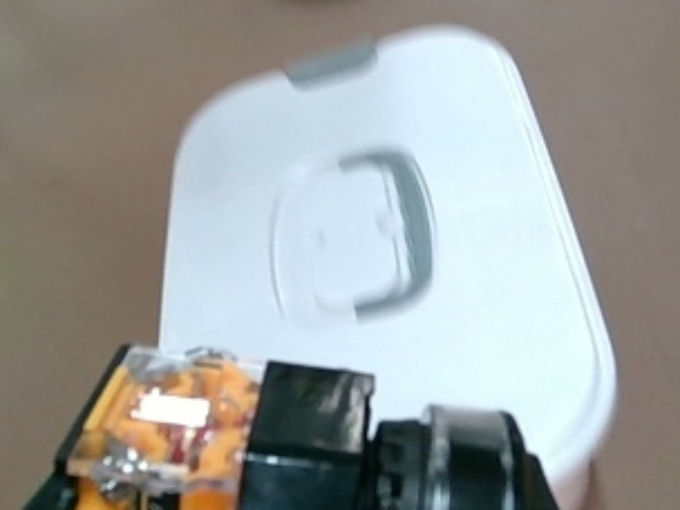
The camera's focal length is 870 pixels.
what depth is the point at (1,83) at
About 39.4 inches.
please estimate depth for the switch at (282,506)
About 4.8 inches.
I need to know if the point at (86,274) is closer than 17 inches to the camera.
No.
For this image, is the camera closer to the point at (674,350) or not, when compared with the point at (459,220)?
No.
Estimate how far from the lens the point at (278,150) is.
About 22.3 inches.
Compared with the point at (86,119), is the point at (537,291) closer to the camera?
Yes.
